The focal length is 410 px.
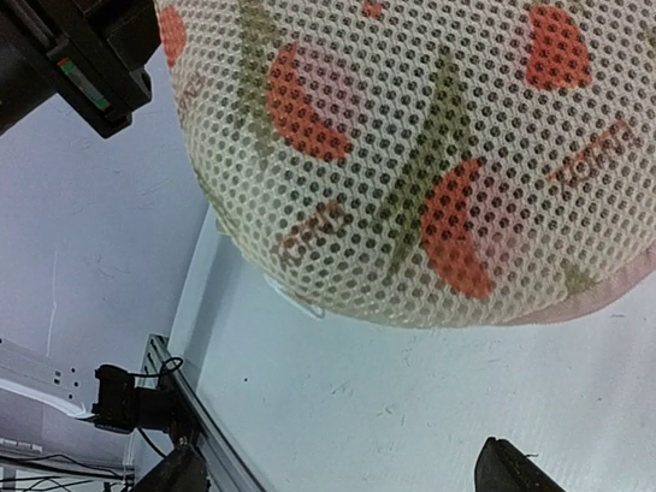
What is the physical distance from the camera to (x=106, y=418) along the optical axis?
461 millimetres

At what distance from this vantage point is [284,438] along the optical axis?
0.363m

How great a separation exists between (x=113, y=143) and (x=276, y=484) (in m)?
0.587

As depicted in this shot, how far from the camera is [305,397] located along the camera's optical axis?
0.355m

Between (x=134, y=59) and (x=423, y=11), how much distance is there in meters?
0.103

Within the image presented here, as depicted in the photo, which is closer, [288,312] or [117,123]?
[117,123]

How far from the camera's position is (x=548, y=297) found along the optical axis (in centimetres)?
8.6

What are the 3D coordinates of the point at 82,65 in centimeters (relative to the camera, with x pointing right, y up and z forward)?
(-8.7, 6.4, 11.9)

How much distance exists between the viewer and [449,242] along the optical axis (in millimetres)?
92

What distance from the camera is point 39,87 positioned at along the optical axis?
12.2 centimetres

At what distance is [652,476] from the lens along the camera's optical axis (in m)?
0.129

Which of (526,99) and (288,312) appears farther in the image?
(288,312)

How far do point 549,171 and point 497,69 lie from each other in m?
0.025

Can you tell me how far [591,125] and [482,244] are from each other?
0.037 meters

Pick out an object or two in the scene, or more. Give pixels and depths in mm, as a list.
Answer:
- bag (445, 150): 89 mm

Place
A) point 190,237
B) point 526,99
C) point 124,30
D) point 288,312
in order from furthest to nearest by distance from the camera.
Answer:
point 190,237, point 288,312, point 124,30, point 526,99

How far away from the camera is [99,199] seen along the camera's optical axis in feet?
2.068

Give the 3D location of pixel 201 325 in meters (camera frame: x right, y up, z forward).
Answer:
(-0.194, -0.121, 0.606)
